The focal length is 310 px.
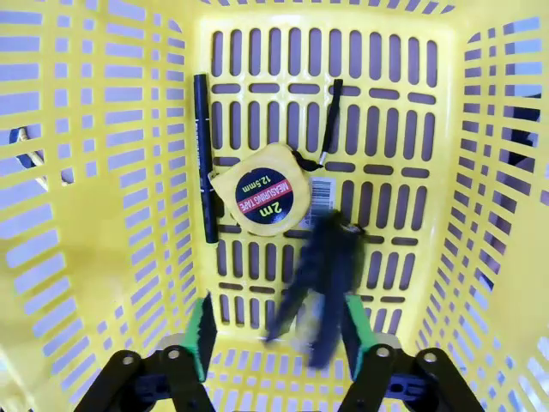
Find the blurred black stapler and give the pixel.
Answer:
(322,278)

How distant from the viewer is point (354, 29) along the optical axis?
7.20 inches

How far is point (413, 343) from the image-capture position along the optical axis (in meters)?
0.238

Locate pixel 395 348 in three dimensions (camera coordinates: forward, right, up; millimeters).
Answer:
(97, 43, -47)

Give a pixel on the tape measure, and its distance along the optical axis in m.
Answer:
(262,191), 0.206 m

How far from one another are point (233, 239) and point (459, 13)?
23.3 cm

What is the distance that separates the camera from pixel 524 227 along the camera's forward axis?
0.119 metres

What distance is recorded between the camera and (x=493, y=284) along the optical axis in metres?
0.142

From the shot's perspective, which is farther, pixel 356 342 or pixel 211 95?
pixel 211 95

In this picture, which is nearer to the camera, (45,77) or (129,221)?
(45,77)

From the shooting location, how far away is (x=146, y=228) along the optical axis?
18.0cm

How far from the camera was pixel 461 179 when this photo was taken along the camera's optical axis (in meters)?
0.184

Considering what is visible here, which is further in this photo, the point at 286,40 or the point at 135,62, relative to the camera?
the point at 286,40

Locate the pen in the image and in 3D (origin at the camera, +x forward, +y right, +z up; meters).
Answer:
(204, 154), at (0.216, -0.050, 0.042)

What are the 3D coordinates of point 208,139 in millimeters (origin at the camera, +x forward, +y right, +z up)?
(213, -47, 53)

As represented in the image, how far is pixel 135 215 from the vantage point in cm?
16.9

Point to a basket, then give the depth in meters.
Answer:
[104, 233], 0.144 meters

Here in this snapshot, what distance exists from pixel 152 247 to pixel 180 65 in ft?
0.402

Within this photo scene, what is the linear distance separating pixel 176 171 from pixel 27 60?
0.130m

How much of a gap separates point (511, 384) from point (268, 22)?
0.265m

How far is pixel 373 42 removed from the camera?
0.603 feet
